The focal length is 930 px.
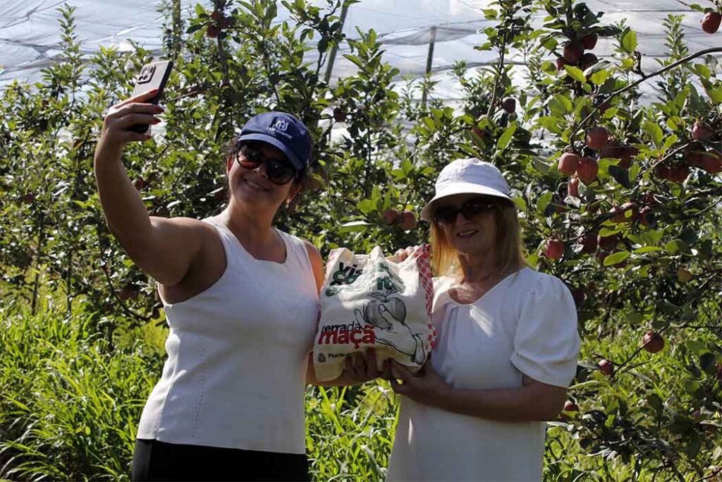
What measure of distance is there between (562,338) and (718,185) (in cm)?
134

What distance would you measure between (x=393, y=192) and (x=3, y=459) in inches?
85.7

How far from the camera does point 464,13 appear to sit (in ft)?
22.2

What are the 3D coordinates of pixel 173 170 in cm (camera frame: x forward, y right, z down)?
(408, -82, -31)

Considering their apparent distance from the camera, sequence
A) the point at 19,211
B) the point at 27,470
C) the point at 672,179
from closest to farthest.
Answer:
the point at 672,179 → the point at 27,470 → the point at 19,211

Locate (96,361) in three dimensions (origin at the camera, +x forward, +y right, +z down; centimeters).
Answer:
(431, -123, 56)

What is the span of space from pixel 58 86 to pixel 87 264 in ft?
5.40

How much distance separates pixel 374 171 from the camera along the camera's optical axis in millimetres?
3494

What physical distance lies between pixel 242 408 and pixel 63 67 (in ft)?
15.6

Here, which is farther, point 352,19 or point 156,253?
point 352,19

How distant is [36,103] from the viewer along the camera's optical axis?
6.11m

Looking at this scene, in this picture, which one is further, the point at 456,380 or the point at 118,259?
the point at 118,259

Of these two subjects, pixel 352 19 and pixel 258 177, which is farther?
pixel 352 19

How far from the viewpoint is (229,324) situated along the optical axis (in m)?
1.88

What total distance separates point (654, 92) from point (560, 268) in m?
5.90

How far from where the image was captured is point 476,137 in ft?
9.34

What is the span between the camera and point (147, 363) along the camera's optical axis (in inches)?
181

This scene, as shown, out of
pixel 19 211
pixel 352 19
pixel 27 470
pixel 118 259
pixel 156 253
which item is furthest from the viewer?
pixel 352 19

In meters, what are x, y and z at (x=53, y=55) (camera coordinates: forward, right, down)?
(8.39, -2.77, -1.67)

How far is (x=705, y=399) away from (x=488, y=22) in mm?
4588

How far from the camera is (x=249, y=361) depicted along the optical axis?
191 cm

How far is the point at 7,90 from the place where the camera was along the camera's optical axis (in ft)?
21.1

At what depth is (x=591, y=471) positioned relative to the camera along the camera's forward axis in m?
3.36
